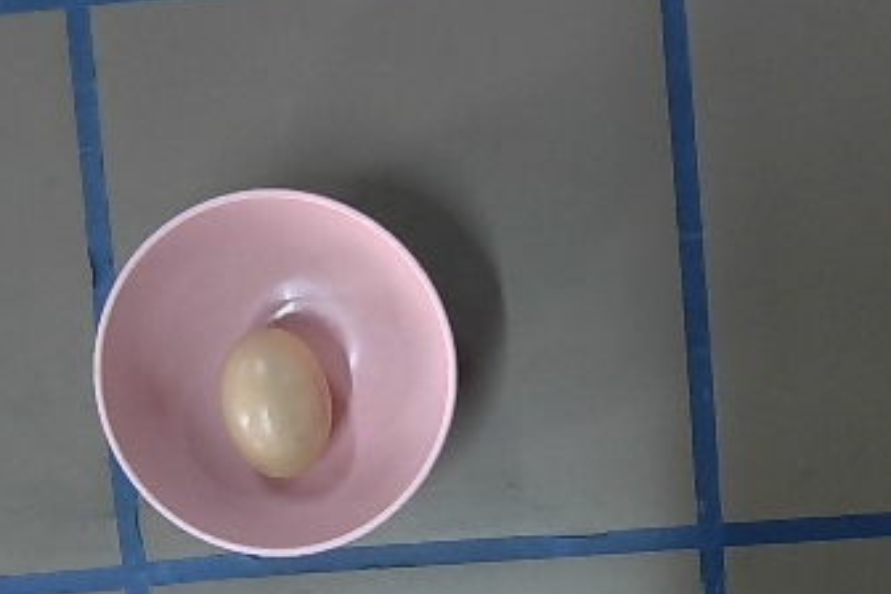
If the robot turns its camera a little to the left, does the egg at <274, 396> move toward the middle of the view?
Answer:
yes
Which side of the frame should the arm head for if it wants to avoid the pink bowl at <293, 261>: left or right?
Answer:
right
